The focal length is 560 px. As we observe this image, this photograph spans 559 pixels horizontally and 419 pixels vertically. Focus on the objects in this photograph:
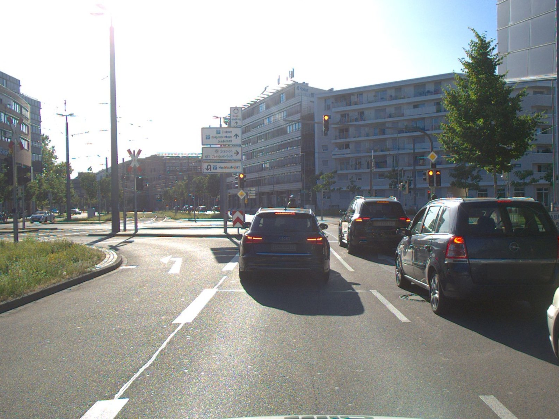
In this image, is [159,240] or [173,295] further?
[159,240]

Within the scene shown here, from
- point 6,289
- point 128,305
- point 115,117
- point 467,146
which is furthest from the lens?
point 115,117

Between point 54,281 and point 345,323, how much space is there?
6.68 meters

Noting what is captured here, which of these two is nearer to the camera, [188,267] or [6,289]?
[6,289]

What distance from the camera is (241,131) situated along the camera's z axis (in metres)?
27.9

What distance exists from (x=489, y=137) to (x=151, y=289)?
14.0 m

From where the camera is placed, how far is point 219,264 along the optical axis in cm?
1447

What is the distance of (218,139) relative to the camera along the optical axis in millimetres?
27941

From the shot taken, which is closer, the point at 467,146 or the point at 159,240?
the point at 467,146

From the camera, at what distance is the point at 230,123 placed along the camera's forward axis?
28.0 meters

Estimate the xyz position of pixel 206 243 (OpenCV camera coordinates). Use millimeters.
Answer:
(-2878, 1272, 22333)

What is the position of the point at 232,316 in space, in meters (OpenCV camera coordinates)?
(-0.64, 1.39, 7.77)

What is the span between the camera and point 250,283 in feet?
35.8

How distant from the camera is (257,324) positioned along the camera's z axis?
7198mm

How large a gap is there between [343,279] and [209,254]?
7.07 metres

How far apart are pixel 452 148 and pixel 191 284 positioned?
1372 centimetres

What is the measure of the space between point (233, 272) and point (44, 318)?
519 centimetres

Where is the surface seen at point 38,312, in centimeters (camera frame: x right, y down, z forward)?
(-364, 148, 868)

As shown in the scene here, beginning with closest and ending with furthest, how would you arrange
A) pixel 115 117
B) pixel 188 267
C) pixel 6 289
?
pixel 6 289, pixel 188 267, pixel 115 117

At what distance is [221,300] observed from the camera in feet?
29.6

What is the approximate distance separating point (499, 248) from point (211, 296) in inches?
184

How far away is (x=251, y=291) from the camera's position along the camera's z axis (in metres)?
10.0

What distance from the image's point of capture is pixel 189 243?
75.0 ft
